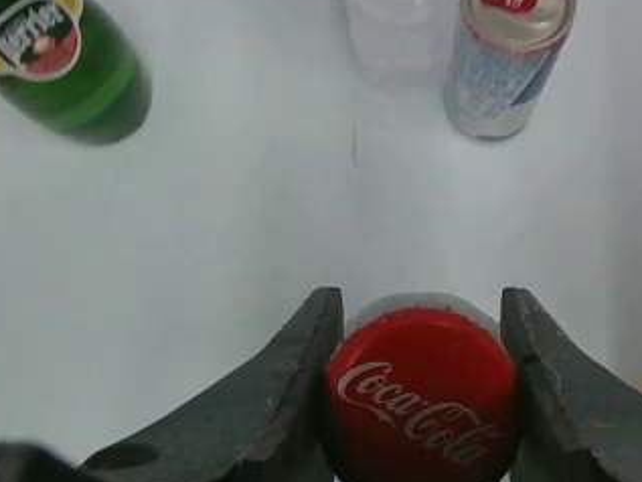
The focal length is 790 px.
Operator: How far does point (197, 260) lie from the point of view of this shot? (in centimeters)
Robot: about 47.0 cm
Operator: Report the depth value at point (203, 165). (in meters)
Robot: about 0.481 m
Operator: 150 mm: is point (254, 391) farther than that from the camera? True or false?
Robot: false
